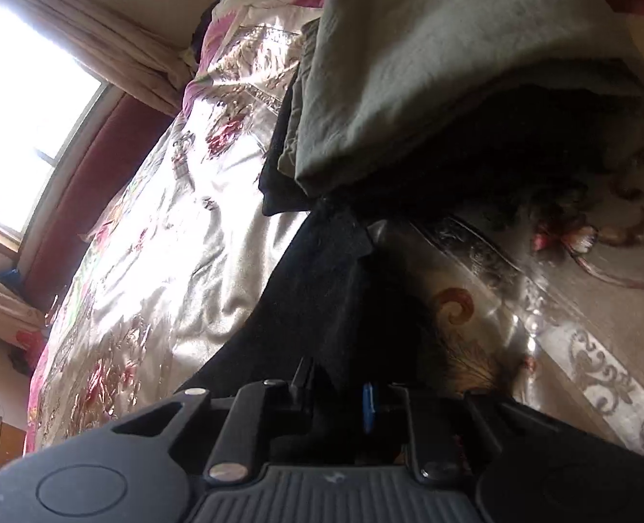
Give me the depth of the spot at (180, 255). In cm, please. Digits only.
42.5
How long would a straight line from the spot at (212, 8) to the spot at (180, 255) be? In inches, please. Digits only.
57.4
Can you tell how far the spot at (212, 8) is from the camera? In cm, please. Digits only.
127.3
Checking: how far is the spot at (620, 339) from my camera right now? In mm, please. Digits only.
73
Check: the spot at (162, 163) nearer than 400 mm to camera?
no
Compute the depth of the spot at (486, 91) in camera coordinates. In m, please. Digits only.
0.121
